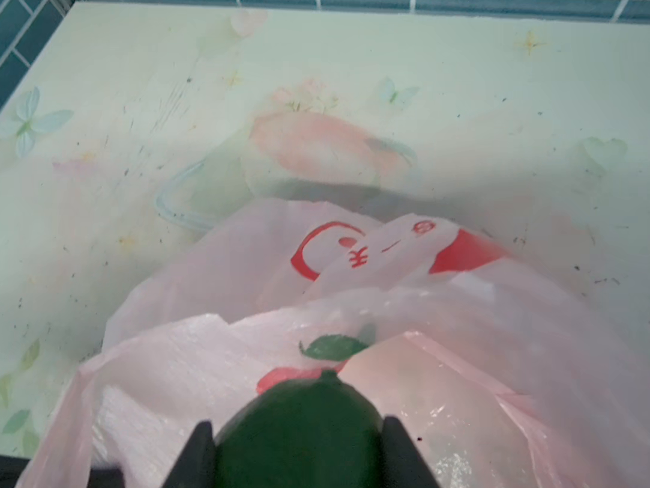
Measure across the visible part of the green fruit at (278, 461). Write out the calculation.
Real span ≈ 3.2 cm
Edge pixels: (216, 461), (379, 461)
Span in the image = 379 - 216 = 163 px
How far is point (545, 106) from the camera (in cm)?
40.3
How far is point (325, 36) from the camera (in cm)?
50.7
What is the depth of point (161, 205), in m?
0.442
